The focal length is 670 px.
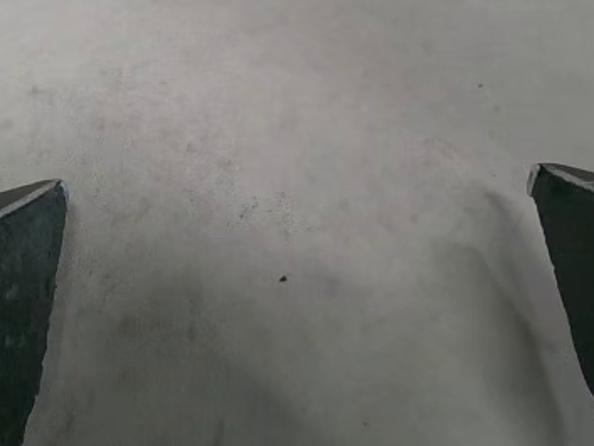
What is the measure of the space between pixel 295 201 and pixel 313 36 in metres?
0.04

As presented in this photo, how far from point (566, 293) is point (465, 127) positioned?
0.114 feet

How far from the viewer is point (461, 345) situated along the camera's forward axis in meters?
0.10

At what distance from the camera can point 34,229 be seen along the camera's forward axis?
0.292ft

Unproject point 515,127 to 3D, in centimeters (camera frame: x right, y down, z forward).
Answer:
(3.9, -1.7, 12.1)

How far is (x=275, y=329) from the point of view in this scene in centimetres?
10.0

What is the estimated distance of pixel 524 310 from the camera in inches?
4.11

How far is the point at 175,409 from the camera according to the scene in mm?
93

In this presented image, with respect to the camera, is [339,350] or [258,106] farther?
[258,106]

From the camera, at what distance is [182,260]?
0.11 meters

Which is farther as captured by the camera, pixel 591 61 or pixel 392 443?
pixel 591 61

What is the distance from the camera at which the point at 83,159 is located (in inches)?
4.52

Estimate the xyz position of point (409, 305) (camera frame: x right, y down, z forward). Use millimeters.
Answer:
(16, 12, 101)

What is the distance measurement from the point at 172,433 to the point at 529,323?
54mm

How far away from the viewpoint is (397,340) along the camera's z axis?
98mm

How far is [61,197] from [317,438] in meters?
0.05

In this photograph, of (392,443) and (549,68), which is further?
(549,68)

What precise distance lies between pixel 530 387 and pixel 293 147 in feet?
0.17

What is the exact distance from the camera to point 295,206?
0.11 meters

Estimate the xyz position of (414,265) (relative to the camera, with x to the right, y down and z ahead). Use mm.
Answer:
(18, 6, 105)

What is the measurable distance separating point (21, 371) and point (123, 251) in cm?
2.8
